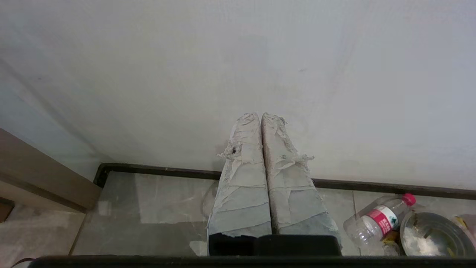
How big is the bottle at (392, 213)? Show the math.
Real size ≈ 22.2 cm
Edge pixels: (352, 240), (415, 199)
Size in the image = √((415 − 352)² + (240 − 199)²) = 75 px
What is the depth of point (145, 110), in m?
0.506
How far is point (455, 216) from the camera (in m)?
0.689
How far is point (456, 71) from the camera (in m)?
0.336
